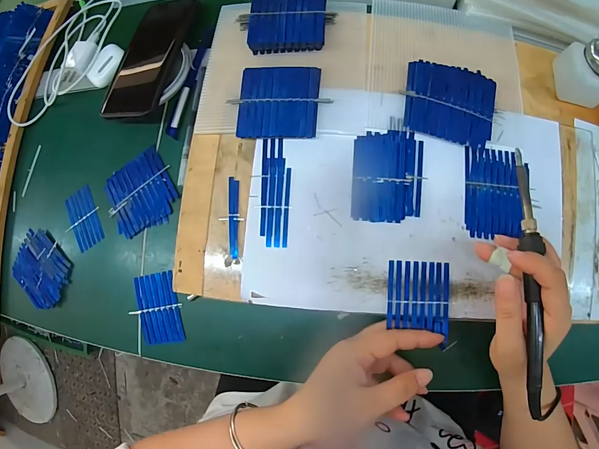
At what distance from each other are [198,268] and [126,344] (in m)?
0.134

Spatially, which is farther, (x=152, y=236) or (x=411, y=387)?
(x=152, y=236)

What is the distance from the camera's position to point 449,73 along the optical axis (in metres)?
0.312

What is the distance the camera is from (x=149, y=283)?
0.360 meters

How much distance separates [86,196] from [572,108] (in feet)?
1.796

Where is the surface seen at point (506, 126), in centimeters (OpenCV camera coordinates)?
(19.1, -9.4, 30.3)

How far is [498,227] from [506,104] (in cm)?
12.0

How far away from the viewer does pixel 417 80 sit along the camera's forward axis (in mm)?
314

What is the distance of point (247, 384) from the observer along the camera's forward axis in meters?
0.458

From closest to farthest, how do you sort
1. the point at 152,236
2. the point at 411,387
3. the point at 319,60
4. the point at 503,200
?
the point at 411,387
the point at 503,200
the point at 319,60
the point at 152,236

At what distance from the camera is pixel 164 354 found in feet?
1.147

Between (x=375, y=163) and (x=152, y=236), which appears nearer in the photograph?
(x=375, y=163)

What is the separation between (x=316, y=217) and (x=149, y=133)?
209mm

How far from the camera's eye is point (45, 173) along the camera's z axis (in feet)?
1.288

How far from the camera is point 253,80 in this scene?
12.96 inches

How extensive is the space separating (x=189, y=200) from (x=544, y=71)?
38.9cm

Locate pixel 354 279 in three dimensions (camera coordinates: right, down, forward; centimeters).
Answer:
(4.6, 4.6, 31.0)

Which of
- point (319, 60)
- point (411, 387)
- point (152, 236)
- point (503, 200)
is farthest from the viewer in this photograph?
point (152, 236)

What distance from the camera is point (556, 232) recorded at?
11.44 inches

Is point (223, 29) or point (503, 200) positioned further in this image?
point (223, 29)

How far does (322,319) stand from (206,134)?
0.204 metres

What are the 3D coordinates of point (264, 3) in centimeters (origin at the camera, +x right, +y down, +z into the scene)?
(-3.9, -21.7, 32.2)

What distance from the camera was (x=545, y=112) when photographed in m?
0.310
